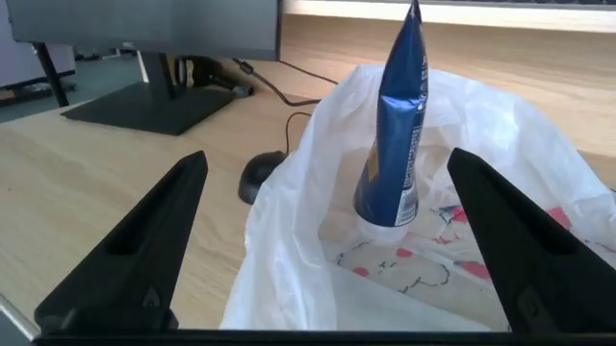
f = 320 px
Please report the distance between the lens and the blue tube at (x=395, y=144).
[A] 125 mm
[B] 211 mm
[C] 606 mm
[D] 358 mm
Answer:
[B]
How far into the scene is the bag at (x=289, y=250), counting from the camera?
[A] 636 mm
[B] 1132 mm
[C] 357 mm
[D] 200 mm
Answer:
[D]
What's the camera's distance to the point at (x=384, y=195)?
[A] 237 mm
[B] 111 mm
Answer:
[A]
